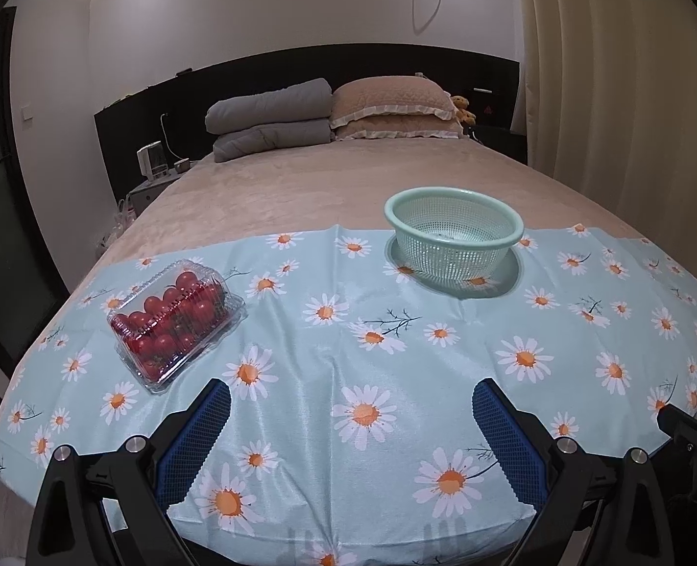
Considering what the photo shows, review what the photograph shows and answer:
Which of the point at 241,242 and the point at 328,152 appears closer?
the point at 241,242

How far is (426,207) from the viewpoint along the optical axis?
1.645 ft

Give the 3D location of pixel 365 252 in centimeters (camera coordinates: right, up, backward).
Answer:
(2.6, 4.7, -46.4)

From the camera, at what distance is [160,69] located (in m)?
1.31

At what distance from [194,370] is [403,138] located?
141.1 centimetres

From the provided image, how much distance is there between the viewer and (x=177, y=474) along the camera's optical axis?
0.06m

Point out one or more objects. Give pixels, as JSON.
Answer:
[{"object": "stiff colander", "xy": [454, 233]}]

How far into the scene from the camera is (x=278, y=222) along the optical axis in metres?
0.59

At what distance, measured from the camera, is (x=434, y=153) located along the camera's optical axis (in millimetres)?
1045

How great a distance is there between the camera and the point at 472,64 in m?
1.49

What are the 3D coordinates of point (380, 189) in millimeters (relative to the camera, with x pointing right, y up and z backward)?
(77, 228, -707)

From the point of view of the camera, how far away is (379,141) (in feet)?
4.32

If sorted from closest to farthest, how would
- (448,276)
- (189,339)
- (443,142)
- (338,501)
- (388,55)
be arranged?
(338,501)
(189,339)
(448,276)
(443,142)
(388,55)

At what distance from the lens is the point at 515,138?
155.0 cm

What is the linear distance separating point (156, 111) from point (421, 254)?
6.676 feet

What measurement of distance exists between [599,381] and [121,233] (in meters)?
2.27

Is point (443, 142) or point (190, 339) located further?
point (443, 142)

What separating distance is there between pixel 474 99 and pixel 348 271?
189.2 cm
